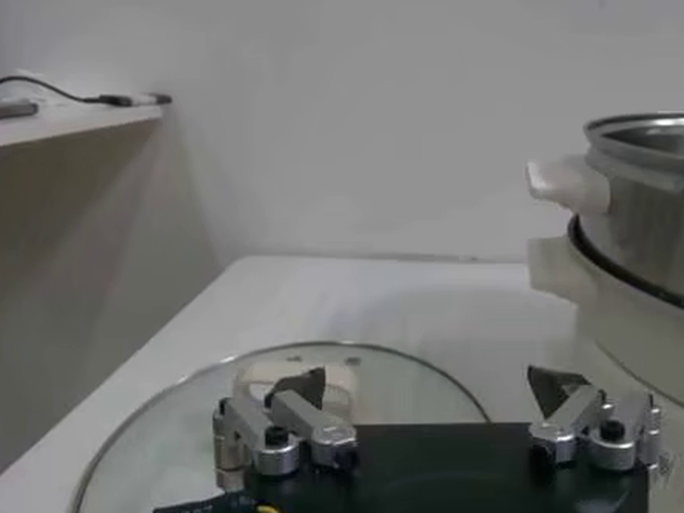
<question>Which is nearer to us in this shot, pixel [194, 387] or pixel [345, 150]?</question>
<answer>Pixel [194, 387]</answer>
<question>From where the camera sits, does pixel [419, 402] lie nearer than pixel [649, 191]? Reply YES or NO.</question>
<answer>NO</answer>
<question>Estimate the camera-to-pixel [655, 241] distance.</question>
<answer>Around 9.5in</answer>
